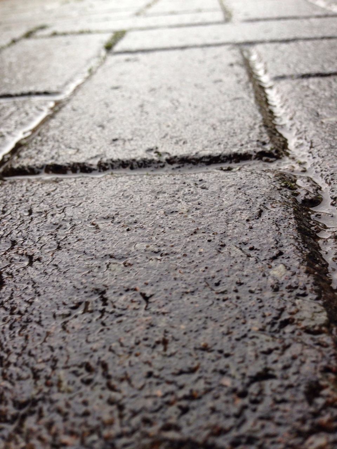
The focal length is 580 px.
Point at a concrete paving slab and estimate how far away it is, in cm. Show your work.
Position in the image: (133, 23)
Edge pixels: (36, 34), (222, 17)
Size in pixels = √((222 - 36)² + (34 - 17)²) = 187 px
True size ≈ 20.0 cm
Depth = focal length × true size / size in pixels = 580 × 20.0 / 187 = 62.0 cm
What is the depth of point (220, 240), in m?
0.307
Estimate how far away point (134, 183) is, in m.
0.340
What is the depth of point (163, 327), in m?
0.285
